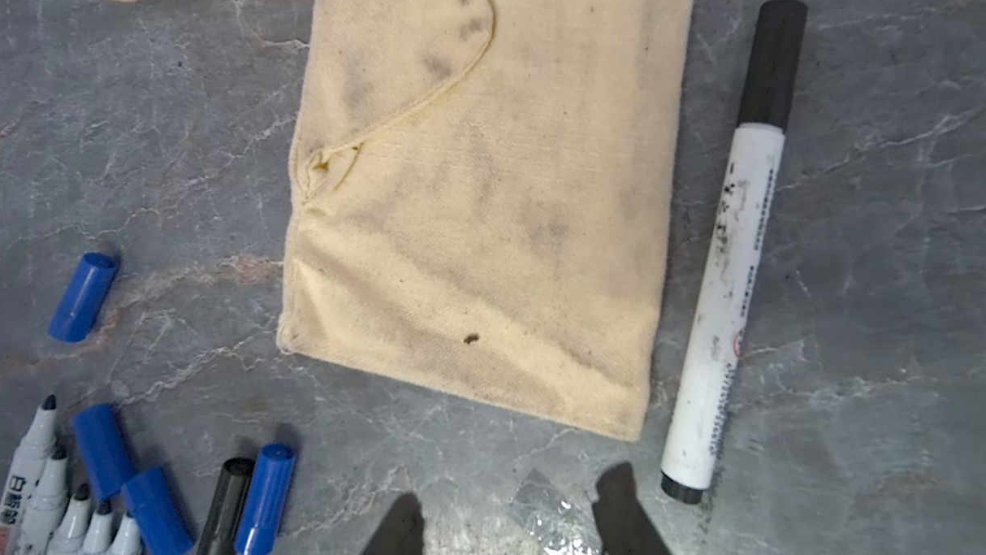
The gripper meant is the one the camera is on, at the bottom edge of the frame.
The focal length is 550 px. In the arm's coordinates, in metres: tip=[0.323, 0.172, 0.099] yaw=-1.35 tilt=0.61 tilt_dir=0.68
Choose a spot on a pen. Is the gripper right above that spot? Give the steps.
Pen: at (713, 353)
Going straight down, the gripper lands at: (583, 404)
Error right in the picture ≈ 0.038 m
Error up in the picture ≈ 0.017 m
Picture right, in the arm's axes = (cos(yaw), sin(yaw)) = (cos(-1.35), sin(-1.35)) = (0.219, -0.976)
Picture up, in the arm's axes = (-sin(yaw), cos(yaw)) = (0.976, 0.219)
Move = error right × picture right + error up × picture up = 0.038 × (0.219, -0.976) + 0.017 × (0.976, 0.219) = (0.025, -0.033) m
New position = tip + move = (0.323, 0.172) + (0.025, -0.033) = (0.348, 0.139) m
Distance to move = √(0.025² + (-0.033)²) = 0.041 m
Lined up (within 0.02 m)? 0.041 ≥ 0.02, so no
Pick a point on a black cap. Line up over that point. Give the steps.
Black cap: at (784, 15)
Going straight down, the gripper lands at: (583, 404)
Error right in the picture ≈ 0.059 m
Error up in the picture ≈ 0.107 m
Picture right, in the arm's axes = (cos(yaw), sin(yaw)) = (cos(-1.35), sin(-1.35)) = (0.219, -0.976)
Picture up, in the arm's axes = (-sin(yaw), cos(yaw)) = (0.976, 0.219)
Move = error right × picture right + error up × picture up = 0.059 × (0.219, -0.976) + 0.107 × (0.976, 0.219) = (0.117, -0.034) m
New position = tip + move = (0.323, 0.172) + (0.117, -0.034) = (0.440, 0.138) m
Distance to move = √(0.117² + (-0.034)²) = 0.122 m
Lined up before the move (within 0.02 m)? 0.122 ≥ 0.02, so no
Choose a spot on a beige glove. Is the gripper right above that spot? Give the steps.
Beige glove: at (481, 157)
Going straight down, the gripper lands at: (583, 404)
Error right in the picture ≈ -0.035 m
Error up in the picture ≈ 0.074 m
Picture right, in the arm's axes = (cos(yaw), sin(yaw)) = (cos(-1.35), sin(-1.35)) = (0.219, -0.976)
Picture up, in the arm's axes = (-sin(yaw), cos(yaw)) = (0.976, 0.219)
Move = error right × picture right + error up × picture up = -0.035 × (0.219, -0.976) + 0.074 × (0.976, 0.219) = (0.065, 0.050) m
New position = tip + move = (0.323, 0.172) + (0.065, 0.050) = (0.388, 0.222) m
Distance to move = √(0.065² + 0.050²) = 0.082 m
Lined up (within 0.02 m)? 0.082 ≥ 0.02, so no
